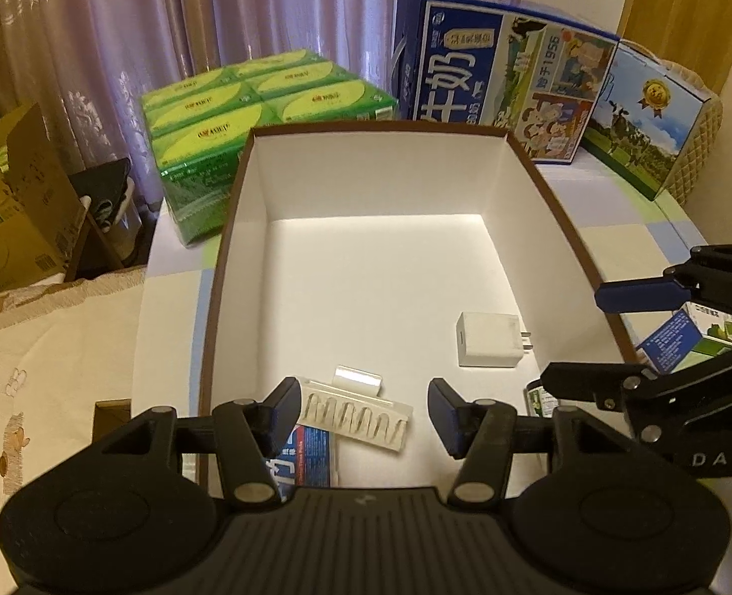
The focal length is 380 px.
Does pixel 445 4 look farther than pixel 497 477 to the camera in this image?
Yes

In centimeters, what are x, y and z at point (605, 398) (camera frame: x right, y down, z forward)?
(9.8, 4.1, 12.8)

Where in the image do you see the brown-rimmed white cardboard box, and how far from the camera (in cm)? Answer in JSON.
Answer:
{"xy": [374, 131], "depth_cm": 31.9}

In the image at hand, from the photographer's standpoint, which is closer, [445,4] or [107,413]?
[445,4]

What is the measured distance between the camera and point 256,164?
1.071ft

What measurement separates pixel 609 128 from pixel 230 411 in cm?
65.7

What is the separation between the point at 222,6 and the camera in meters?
0.89

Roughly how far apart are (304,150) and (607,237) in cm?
38.8

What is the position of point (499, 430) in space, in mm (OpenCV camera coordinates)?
(33, 33, 85)

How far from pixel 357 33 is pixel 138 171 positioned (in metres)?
1.03

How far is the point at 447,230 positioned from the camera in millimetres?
400

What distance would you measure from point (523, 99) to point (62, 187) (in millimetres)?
1106

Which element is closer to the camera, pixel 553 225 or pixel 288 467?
pixel 288 467

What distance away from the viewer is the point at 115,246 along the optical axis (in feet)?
3.81

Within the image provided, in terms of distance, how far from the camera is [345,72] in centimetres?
42.9

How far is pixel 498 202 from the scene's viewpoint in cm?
36.8

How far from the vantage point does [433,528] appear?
2.01 inches

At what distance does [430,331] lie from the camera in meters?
0.33
